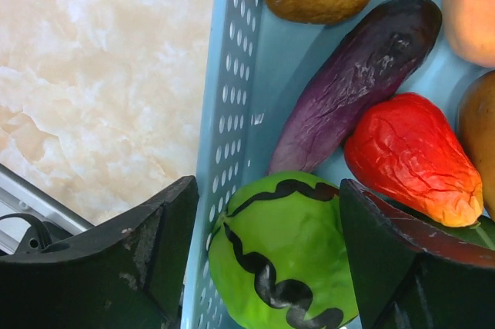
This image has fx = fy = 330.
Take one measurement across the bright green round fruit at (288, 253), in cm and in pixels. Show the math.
Real size ~ 5.6 cm
Edges: (209, 267), (345, 244)
Apparent size = sqrt((345 - 209)**2 + (267 - 244)**2) = 138 px
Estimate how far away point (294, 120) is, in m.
0.179
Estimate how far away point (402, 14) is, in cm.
16.7
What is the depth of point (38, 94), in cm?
24.0
